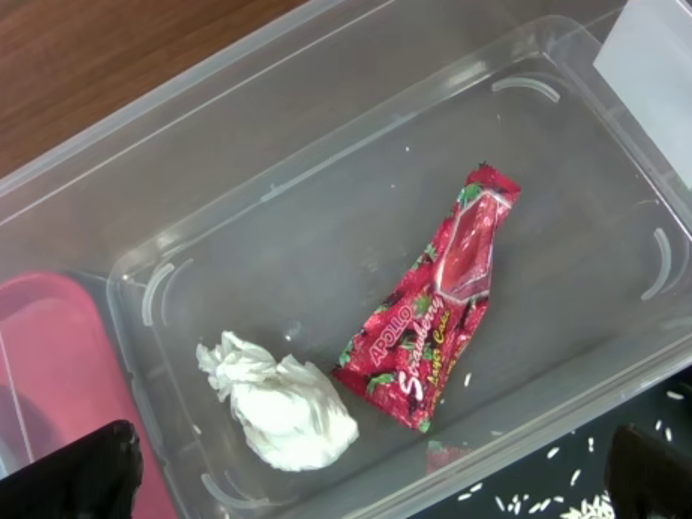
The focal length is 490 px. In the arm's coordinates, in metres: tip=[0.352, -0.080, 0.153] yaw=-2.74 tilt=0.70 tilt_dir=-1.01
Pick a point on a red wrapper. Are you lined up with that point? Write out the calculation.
Red wrapper: at (402, 352)
Where the gripper would land if it went straight down: (414, 418)
Gap right in the image ≈ -0.005 m
Gap up in the image ≈ 0.031 m
Image right, in the arm's axes = (cos(yaw), sin(yaw)) = (cos(-2.74), sin(-2.74)) = (-0.920, -0.391)
Image up, in the arm's axes = (-sin(yaw), cos(yaw)) = (0.391, -0.920)
Move = gap right × image right + gap up × image up = -0.005 × (-0.920, -0.391) + 0.031 × (0.391, -0.920) = (0.017, -0.027) m
Target = tip + move = (0.352, -0.080) + (0.017, -0.027) = (0.369, -0.107) m
Length of the move = √(0.017² + (-0.027)²) = 0.032 m
Lined up (within 0.02 m)? 0.032 ≥ 0.02, so no
